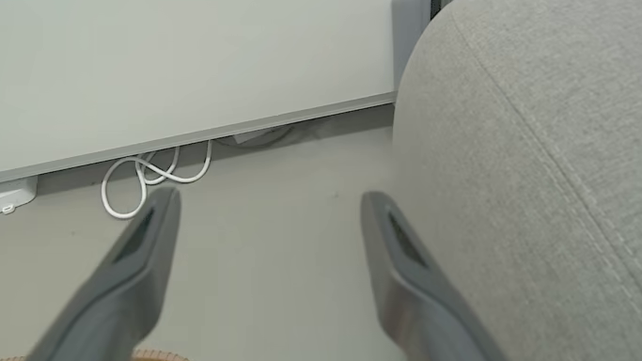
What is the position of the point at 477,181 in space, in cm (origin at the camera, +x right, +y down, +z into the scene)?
(8.6, 0.1, 26.4)

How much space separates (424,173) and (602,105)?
0.133 meters

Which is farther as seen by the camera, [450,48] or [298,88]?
[298,88]

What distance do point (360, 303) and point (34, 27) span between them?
561 mm

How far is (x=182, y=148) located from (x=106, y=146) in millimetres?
144

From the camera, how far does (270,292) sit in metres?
0.589

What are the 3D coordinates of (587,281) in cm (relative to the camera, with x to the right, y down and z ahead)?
(10.3, 3.9, 18.7)

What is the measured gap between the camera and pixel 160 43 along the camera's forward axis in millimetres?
625

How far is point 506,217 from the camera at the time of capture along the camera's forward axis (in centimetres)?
23.6

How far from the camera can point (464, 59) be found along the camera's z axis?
12.37 inches

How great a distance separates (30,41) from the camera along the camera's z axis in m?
0.591

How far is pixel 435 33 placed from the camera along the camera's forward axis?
36.9cm

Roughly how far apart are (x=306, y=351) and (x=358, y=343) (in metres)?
0.059

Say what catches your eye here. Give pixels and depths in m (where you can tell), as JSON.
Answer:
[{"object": "small white plastic box", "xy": [6, 196], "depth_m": 0.760}, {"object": "looped white cable", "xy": [151, 178]}]

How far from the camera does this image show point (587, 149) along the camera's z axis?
21.6cm

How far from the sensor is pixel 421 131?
0.352 metres

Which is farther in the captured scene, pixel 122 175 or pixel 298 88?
pixel 122 175

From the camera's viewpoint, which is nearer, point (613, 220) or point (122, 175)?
point (613, 220)
